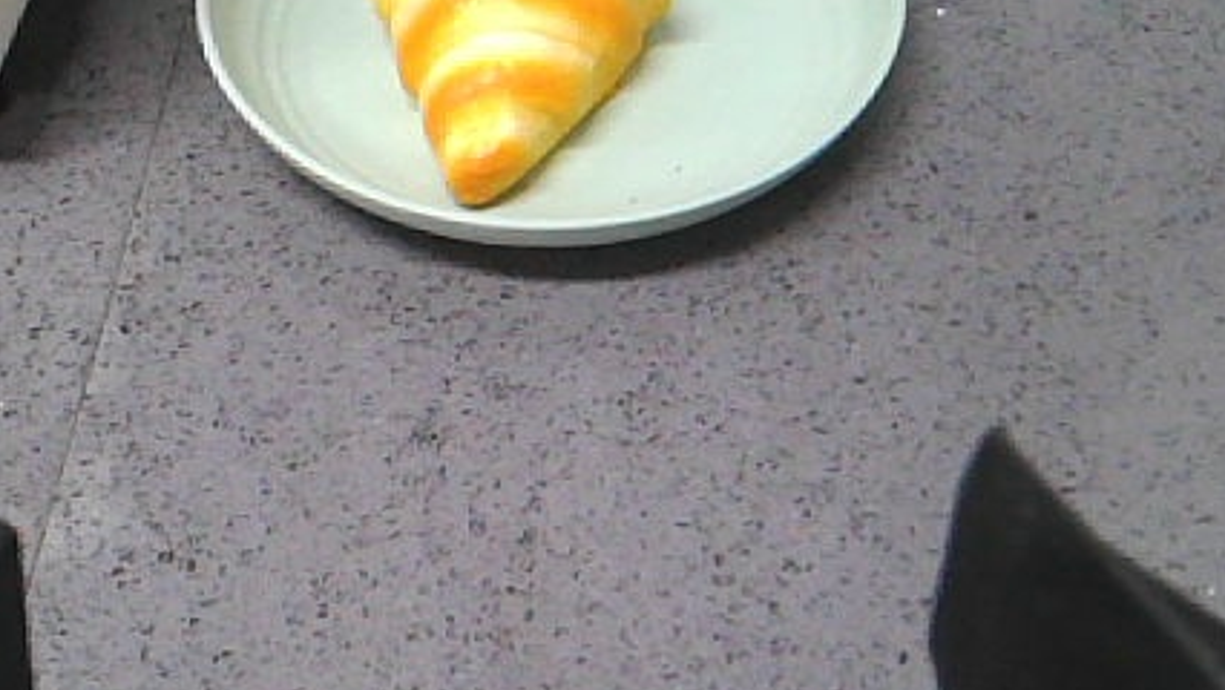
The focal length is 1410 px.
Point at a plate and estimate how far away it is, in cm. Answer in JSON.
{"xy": [772, 56], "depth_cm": 40.3}
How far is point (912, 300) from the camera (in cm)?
35.2
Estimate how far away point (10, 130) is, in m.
0.406
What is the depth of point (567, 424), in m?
0.332
